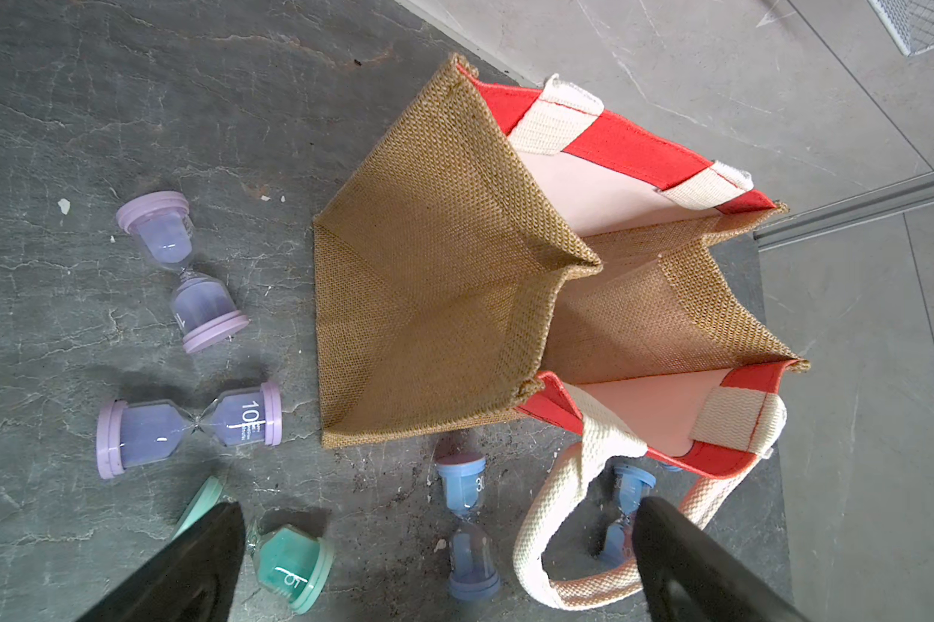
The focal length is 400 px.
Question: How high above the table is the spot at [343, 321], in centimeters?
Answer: ~3.1 centimetres.

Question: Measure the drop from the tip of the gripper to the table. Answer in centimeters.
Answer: ~25.6 centimetres.

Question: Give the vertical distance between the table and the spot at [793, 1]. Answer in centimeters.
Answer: ~22.1 centimetres.

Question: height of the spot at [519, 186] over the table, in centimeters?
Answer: ~23.1 centimetres.

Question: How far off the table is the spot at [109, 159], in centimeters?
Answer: ~0.0 centimetres.

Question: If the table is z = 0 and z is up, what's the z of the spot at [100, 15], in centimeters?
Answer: ~0.0 centimetres.

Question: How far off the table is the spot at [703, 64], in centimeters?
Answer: ~12.8 centimetres.

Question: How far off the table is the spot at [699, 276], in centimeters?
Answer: ~21.8 centimetres.

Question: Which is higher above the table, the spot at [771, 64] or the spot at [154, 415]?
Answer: The spot at [771, 64].

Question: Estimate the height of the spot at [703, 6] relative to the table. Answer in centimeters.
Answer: ~16.8 centimetres.

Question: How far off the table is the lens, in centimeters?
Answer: ~34.8 centimetres.

